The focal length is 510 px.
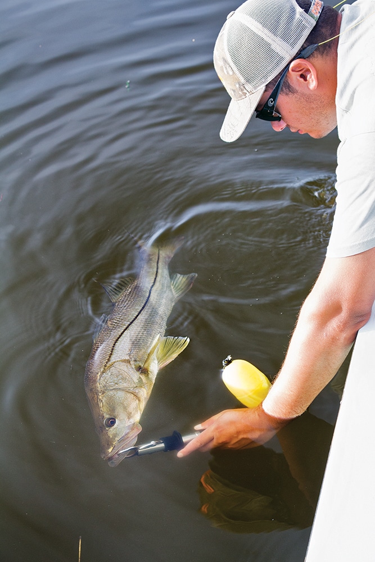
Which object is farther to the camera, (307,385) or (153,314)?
(153,314)

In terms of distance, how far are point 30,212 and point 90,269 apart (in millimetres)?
1264

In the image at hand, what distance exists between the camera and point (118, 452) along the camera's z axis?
288 centimetres

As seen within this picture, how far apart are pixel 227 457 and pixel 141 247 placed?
2.14 m

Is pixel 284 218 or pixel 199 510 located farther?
pixel 284 218

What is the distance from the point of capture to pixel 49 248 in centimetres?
470

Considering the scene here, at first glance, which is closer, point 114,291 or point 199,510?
point 199,510

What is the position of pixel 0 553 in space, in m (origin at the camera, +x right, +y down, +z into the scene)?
(-0.98, 1.42, 2.64)

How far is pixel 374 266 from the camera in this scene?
6.78ft

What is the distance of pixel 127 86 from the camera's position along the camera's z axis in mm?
7195

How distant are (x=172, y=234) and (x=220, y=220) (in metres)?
0.46

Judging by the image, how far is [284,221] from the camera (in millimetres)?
4500

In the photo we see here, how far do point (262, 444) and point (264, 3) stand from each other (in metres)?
2.35

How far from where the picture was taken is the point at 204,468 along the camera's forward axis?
2.85 metres

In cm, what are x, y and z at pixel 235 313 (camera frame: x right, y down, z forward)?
(36, 24, 374)

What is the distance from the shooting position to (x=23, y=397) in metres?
3.38

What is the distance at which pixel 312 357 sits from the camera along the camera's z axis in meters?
2.34

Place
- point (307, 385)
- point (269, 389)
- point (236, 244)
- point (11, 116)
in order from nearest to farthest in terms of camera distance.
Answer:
point (307, 385)
point (269, 389)
point (236, 244)
point (11, 116)

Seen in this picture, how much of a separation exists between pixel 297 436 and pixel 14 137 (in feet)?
17.2

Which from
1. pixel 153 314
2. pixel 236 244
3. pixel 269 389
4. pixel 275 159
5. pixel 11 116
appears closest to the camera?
pixel 269 389

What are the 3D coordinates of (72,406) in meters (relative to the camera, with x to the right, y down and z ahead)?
(-0.74, 0.81, 3.27)

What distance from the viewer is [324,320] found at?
225 cm

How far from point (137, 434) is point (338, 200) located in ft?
5.84
